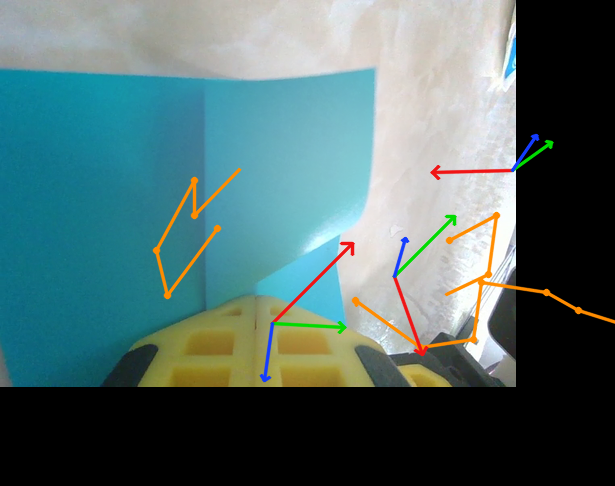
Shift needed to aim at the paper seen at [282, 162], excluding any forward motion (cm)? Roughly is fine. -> right by 1 / up by 4
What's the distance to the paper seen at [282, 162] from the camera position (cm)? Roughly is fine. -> 8
